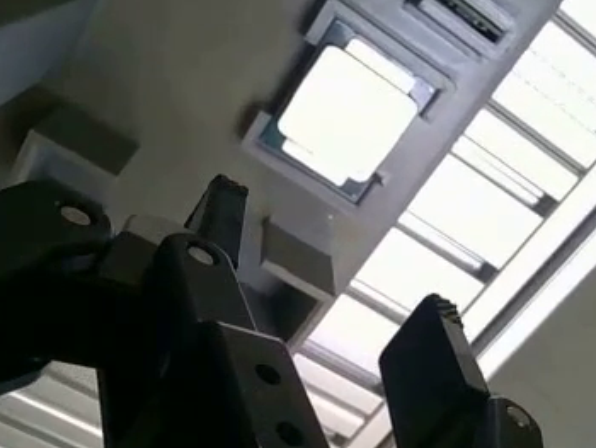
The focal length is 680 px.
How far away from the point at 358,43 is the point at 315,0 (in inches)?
0.91

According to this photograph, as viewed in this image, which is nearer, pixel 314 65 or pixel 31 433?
pixel 314 65

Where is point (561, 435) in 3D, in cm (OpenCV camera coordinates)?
(57.8, 46.2, 142.5)

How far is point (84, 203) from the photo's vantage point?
0.11 meters

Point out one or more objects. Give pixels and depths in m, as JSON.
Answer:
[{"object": "cpu", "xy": [344, 114], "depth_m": 0.256}]

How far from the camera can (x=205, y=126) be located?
0.27 m

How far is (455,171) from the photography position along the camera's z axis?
0.29 metres

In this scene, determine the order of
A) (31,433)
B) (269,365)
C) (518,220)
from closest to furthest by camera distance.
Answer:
(269,365) < (518,220) < (31,433)

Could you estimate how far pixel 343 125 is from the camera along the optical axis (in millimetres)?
257

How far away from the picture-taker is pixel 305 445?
0.08 meters

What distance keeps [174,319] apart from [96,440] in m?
0.29

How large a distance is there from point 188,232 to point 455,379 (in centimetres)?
5.6

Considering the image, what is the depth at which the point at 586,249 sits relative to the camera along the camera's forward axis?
303 millimetres

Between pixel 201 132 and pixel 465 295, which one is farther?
pixel 465 295

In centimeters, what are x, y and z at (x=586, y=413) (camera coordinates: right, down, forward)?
(62.1, 40.5, 140.1)

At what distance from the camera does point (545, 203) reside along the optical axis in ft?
0.97

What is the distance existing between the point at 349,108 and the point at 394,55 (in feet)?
0.08

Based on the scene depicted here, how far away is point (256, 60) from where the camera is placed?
0.26 meters
